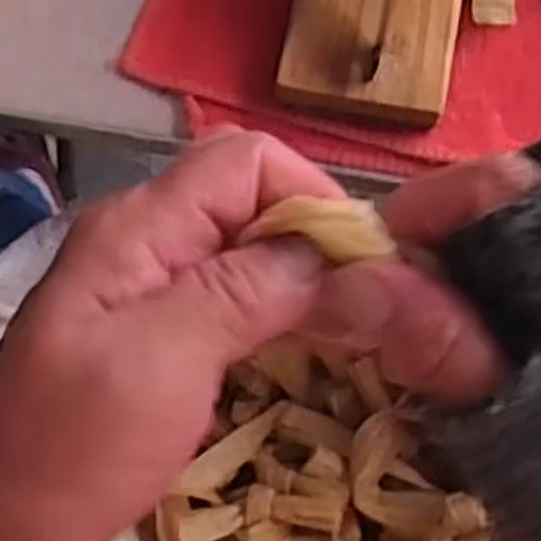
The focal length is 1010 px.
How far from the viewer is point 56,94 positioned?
14.96 inches

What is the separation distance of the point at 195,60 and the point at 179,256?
170 mm

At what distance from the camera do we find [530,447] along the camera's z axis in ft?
0.66

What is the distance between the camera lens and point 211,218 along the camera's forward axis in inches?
9.09

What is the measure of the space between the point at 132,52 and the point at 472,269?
21.2 centimetres

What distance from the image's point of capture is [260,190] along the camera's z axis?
0.24m

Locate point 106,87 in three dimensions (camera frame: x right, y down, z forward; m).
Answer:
(-0.061, -0.068, 0.382)

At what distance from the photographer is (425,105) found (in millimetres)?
359

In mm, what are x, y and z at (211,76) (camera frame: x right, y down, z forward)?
(-21, -71, 376)

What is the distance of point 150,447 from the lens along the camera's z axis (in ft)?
0.70

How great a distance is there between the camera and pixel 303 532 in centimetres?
48.2

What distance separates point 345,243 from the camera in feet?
0.73

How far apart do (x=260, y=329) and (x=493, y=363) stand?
0.05m

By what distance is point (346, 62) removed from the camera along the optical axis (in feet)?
1.19

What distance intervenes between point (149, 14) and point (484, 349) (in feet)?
0.76

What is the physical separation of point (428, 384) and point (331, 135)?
0.571 ft

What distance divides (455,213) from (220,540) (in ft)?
0.96

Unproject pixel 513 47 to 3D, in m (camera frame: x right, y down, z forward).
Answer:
(0.091, -0.083, 0.383)
